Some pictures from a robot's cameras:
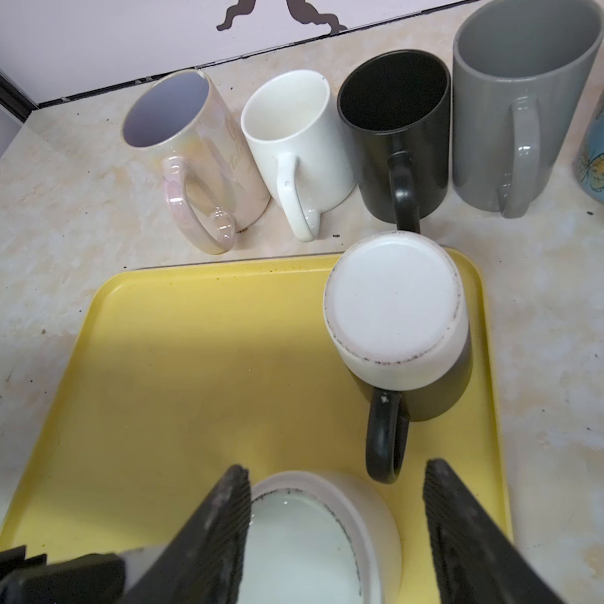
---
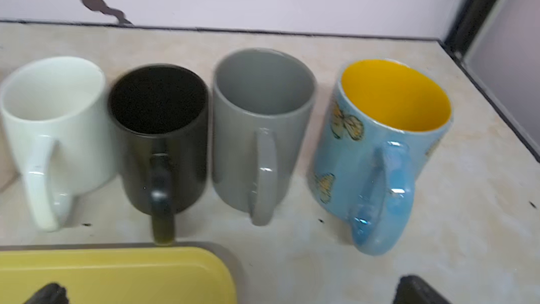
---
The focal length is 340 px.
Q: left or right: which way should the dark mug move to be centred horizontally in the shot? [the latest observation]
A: right
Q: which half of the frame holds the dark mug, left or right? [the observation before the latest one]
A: right
